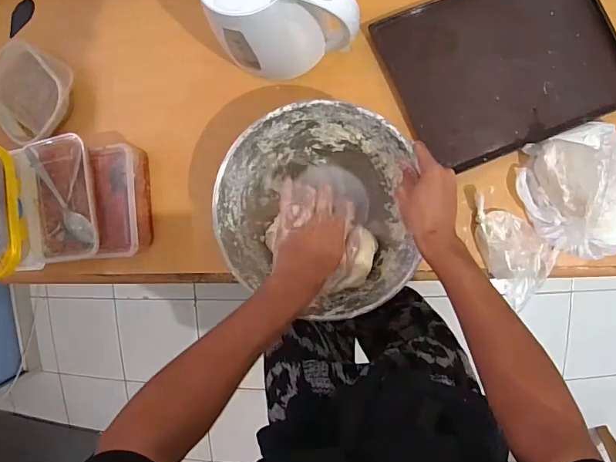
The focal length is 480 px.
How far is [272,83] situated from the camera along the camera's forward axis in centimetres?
66.9

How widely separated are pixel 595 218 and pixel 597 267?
139 millimetres

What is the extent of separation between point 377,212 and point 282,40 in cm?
27.1

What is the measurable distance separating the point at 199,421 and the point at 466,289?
0.290 metres

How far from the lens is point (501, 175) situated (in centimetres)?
63.0

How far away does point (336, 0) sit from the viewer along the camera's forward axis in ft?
1.476

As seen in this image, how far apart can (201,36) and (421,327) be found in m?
0.686

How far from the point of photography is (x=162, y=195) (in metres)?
0.685

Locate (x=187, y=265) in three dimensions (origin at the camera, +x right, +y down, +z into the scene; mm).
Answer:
(-178, 50, 688)

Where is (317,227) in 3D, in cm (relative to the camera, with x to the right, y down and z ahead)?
(1.2, -0.5, 55.5)

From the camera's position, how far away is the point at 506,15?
0.616 metres

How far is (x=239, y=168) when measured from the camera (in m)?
0.605

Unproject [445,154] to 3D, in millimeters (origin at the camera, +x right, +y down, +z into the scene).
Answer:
(198, -111, 656)

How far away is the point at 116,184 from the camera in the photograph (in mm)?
655

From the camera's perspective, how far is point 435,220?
0.511 m

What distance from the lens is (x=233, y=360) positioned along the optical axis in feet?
1.488

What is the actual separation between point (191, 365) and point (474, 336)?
0.276 meters
